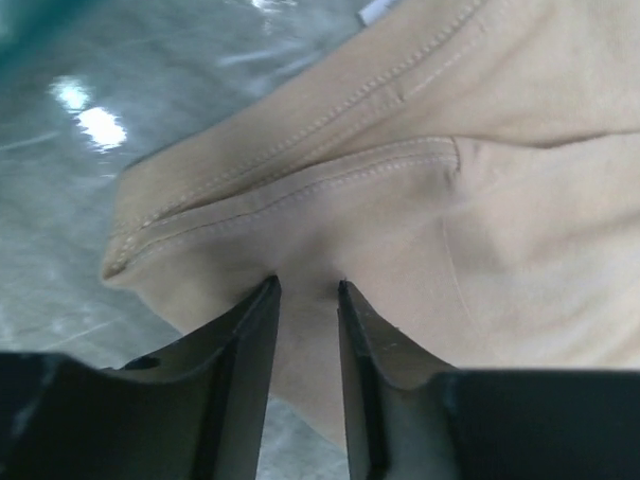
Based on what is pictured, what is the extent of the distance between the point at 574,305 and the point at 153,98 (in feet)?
0.662

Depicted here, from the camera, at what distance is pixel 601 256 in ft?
0.619

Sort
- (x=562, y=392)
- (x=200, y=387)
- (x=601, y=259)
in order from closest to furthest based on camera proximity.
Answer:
(x=562, y=392)
(x=200, y=387)
(x=601, y=259)

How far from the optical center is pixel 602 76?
0.148m

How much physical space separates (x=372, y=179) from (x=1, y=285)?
0.124m

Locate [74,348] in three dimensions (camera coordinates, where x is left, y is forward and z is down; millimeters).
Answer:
(86, 145, 38)

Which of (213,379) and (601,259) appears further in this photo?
(601,259)

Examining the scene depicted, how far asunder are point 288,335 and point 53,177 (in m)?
0.096

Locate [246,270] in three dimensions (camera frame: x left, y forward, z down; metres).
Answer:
(0.026, 0.146, 0.011)

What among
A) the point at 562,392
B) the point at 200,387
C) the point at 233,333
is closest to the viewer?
the point at 562,392

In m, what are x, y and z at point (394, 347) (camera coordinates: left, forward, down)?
(-0.016, 0.088, 0.023)

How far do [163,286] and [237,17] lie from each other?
3.43 inches

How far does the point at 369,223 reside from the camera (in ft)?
0.495

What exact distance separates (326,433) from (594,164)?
6.43 inches

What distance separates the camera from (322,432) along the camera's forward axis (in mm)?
190

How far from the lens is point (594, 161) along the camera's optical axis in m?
0.164

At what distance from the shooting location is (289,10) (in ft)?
0.381

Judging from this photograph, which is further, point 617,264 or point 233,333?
point 617,264

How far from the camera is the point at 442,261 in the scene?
168mm

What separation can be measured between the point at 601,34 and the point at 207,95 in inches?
5.30

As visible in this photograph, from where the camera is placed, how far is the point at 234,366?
0.262ft

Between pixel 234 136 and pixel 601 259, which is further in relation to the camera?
pixel 601 259

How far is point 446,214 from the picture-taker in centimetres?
15.8
